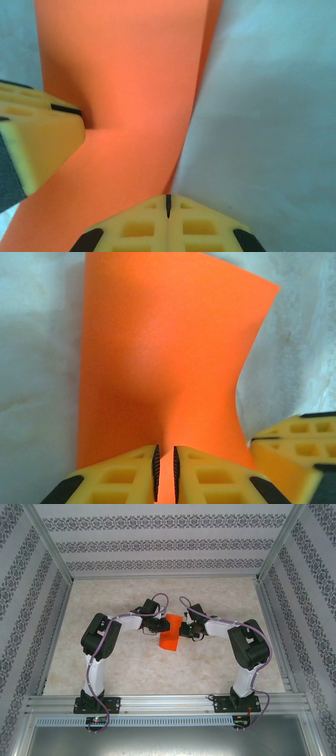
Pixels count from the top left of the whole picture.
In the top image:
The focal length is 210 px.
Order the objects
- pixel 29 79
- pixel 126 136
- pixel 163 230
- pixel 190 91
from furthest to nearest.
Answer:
pixel 29 79 → pixel 126 136 → pixel 190 91 → pixel 163 230

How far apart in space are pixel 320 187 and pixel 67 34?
14.3 centimetres

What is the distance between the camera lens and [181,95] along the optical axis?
3.64 inches

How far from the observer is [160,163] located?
102 millimetres

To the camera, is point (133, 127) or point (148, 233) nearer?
point (148, 233)

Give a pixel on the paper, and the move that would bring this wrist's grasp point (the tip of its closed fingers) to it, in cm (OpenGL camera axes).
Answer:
[126, 78], offset (-2.2, 6.0, -1.2)

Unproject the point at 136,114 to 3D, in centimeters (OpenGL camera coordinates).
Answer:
(-1.6, 0.7, -10.5)

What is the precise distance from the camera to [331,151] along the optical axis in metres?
0.069

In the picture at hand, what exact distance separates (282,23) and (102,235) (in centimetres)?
9.1

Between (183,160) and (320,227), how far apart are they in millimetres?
57

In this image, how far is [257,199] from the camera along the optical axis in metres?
0.082

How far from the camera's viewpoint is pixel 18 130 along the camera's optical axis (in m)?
0.078

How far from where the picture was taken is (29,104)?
105 millimetres

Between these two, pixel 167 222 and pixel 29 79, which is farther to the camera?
pixel 29 79

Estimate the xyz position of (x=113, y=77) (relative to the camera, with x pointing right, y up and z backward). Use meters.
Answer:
(-0.029, 0.027, -0.108)

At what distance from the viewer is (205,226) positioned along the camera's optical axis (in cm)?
7.2

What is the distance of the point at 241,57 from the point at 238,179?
0.159 feet

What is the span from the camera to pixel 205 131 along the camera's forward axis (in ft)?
0.292
